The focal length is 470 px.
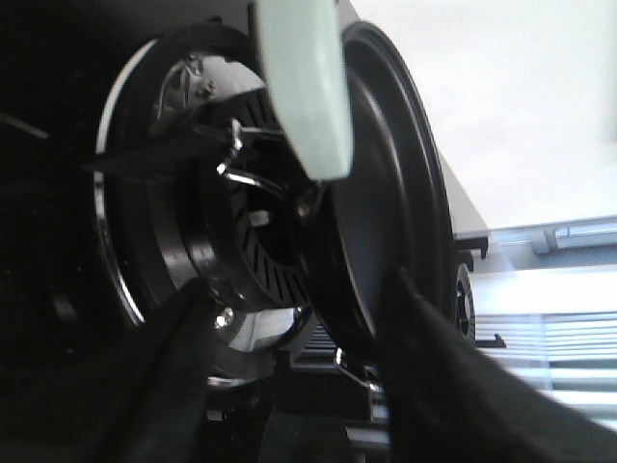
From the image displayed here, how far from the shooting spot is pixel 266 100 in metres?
0.235

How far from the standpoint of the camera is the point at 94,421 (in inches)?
2.53

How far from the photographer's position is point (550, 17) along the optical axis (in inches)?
19.43

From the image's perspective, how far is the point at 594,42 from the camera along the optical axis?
52.8 cm

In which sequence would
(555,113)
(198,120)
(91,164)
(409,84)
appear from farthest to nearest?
(555,113), (409,84), (198,120), (91,164)

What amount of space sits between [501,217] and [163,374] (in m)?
1.151

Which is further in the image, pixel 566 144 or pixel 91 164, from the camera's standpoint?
pixel 566 144

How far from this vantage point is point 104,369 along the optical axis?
7.6 centimetres

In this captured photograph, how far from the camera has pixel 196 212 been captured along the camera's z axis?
19.7cm

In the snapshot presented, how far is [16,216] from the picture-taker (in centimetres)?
15.4

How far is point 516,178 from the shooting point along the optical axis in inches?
35.49

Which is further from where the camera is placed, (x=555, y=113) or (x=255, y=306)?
(x=555, y=113)

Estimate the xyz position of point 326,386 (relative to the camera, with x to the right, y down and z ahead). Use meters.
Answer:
(0.008, 0.082, 0.221)

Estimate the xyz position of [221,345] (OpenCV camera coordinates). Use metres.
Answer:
(-0.039, 0.060, 0.211)

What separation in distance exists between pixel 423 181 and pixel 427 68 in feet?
1.107

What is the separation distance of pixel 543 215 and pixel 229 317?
1057mm

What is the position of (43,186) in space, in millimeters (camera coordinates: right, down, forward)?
(-91, -8, 163)

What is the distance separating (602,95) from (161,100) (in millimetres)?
626

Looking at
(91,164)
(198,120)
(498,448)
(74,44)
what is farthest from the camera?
(198,120)

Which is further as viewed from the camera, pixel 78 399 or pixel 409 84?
pixel 409 84

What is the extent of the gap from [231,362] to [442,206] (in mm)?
156

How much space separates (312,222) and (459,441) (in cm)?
9.4

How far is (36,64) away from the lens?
0.543 ft
